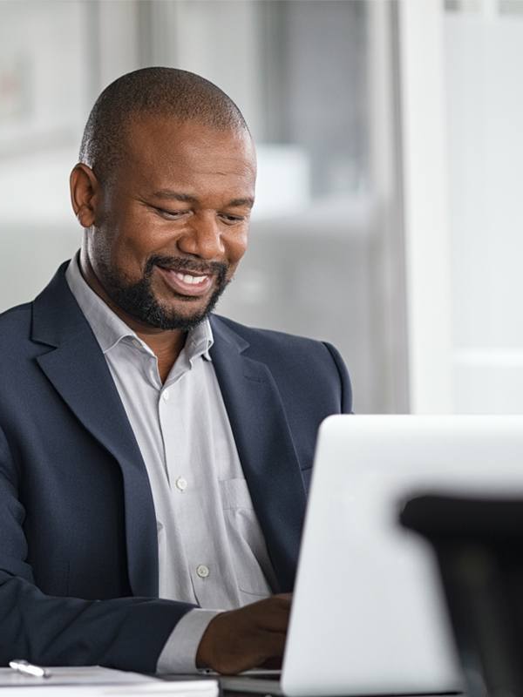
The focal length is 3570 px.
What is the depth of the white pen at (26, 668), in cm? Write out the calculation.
Edges: (9, 662), (48, 676)
Actual span across the line of sight: about 3.5 cm
Span in pixels = sqrt((48 - 9)^2 + (676 - 662)^2) = 41 px
Distance from the camera = focal length * actual span / span in pixels = 3570 * 3.5 / 41 = 304.8 cm
